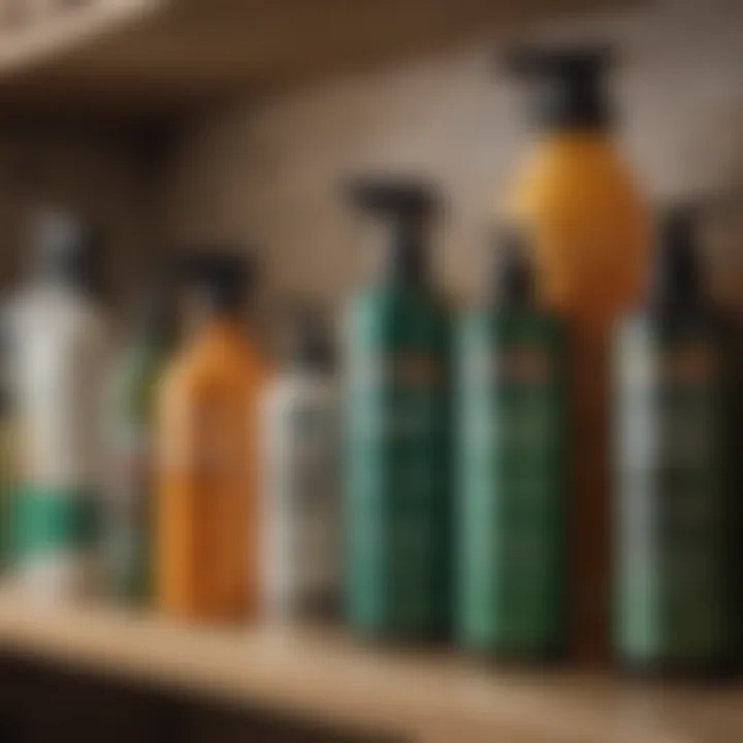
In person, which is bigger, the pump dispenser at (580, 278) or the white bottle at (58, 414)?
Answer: the pump dispenser
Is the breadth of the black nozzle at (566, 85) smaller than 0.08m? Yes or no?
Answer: yes
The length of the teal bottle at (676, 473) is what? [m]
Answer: 0.21m
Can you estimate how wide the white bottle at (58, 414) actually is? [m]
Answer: 0.05m
